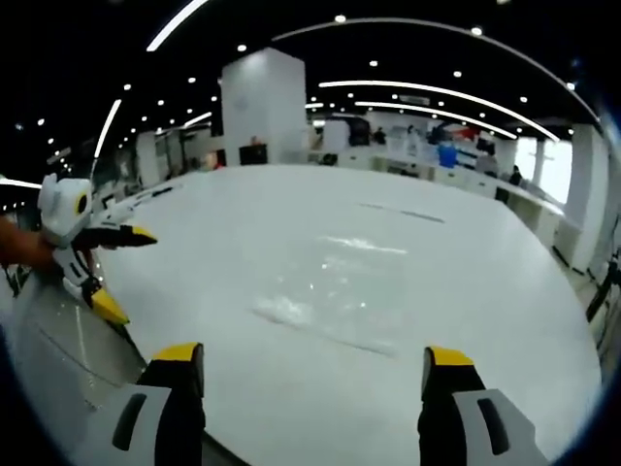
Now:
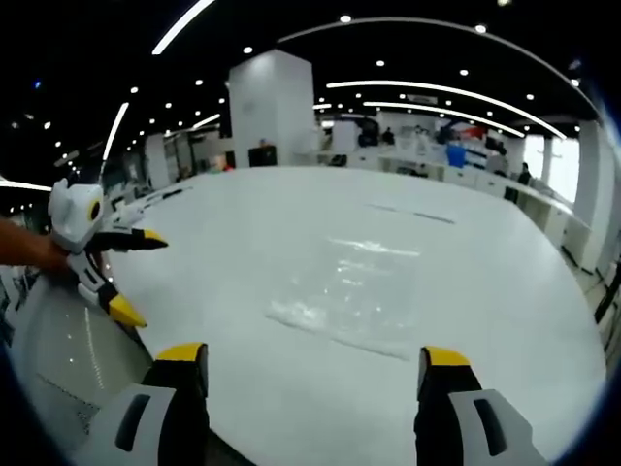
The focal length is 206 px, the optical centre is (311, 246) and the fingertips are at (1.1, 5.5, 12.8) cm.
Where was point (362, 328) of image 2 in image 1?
[349, 325]
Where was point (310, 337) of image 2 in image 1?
[298, 334]
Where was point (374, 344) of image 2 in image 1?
[361, 340]
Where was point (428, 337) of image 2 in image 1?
[417, 334]
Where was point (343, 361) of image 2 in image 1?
[330, 357]
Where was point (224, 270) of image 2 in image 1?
[212, 267]
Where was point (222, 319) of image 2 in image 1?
[210, 316]
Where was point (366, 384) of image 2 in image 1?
[354, 381]
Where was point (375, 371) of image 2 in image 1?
[363, 367]
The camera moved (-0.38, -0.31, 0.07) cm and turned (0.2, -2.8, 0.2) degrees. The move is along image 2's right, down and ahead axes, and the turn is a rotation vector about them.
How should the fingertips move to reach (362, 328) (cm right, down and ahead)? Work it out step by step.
In image 1: (349, 325)
Lens distortion: small
With the camera's turn undone = (349, 325) rotated by (-0.2, 2.8, -0.2) degrees = (360, 326)
Parallax in x = 360 - 362 = -2 px, too small to triangulate
Depth by eye: about 21.0 cm
Right of the camera: about 5.7 cm
Down from the camera: about 9.1 cm
Offset = (right, down, depth) - fingertips = (5.7, 9.1, 21.0) - (1.1, 5.5, 12.8) = (4.6, 3.6, 8.2) cm
Between the fingers? no
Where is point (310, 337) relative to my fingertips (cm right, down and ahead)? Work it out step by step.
In image 1: (298, 334)
Lens distortion: small
With the camera's turn undone = (298, 334) rotated by (-0.2, 2.8, -0.2) degrees = (308, 335)
Parallax in x = 308 - 310 = -2 px, too small to triangulate
Depth by eye: about 20.5 cm
Right of the camera: about -0.1 cm
Down from the camera: about 9.7 cm
Offset = (right, down, depth) - fingertips = (-0.1, 9.7, 20.5) - (1.1, 5.5, 12.8) = (-1.2, 4.2, 7.7) cm
Between the fingers? no
